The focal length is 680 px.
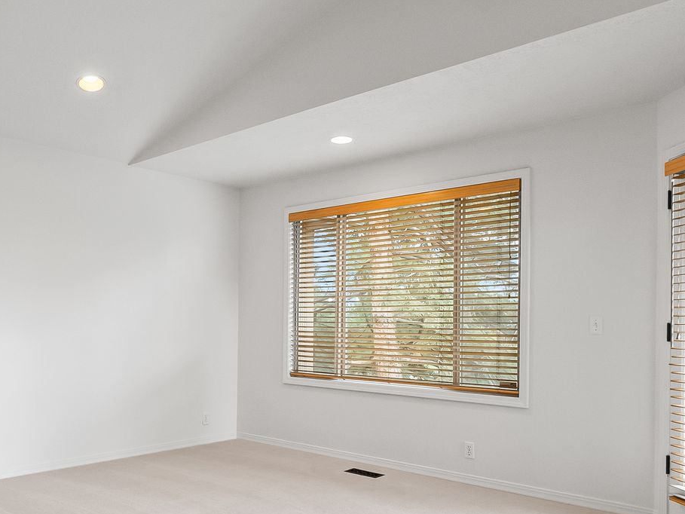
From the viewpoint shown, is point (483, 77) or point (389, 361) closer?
point (483, 77)

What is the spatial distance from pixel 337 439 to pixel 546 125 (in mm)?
2912

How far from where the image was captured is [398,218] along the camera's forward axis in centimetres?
556

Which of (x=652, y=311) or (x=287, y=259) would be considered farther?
(x=287, y=259)

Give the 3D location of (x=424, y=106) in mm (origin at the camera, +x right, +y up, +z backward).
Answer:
(465, 886, -4281)

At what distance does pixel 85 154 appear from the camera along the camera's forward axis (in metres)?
5.24

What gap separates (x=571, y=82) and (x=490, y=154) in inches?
44.8

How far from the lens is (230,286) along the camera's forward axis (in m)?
6.44

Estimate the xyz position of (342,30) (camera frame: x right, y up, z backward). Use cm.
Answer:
(-3, 131, -415)

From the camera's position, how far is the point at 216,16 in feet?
13.2

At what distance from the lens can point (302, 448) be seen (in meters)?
5.86

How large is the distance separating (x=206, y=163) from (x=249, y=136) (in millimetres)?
897

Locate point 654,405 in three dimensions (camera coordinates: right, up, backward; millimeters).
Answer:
(1817, -902, -4179)

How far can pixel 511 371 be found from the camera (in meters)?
4.84

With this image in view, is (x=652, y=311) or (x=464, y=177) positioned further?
(x=464, y=177)

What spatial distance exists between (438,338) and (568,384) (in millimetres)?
1029

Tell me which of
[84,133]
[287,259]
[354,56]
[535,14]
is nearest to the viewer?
[535,14]

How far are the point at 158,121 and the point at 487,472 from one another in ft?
11.4

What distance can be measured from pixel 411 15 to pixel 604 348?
7.67ft

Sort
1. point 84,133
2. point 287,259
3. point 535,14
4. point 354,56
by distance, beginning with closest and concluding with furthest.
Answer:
point 535,14
point 354,56
point 84,133
point 287,259

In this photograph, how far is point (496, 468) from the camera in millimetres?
4765

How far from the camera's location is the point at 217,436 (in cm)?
616

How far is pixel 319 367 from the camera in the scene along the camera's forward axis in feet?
19.5
